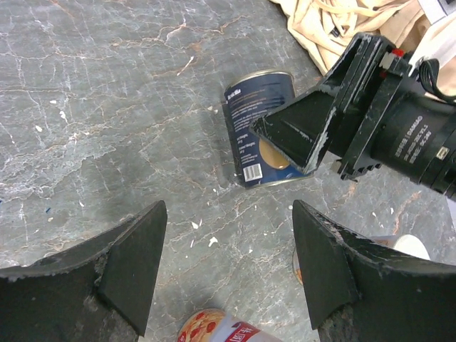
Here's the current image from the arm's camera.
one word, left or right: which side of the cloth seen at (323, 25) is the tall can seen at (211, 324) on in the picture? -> Left
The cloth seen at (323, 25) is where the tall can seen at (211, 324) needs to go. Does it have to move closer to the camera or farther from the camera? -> Farther
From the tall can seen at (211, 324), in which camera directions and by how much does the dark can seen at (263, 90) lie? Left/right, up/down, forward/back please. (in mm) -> Right by 47 mm; up by 201 mm; forward by 33 mm
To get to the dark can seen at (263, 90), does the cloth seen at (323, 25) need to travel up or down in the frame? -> Down
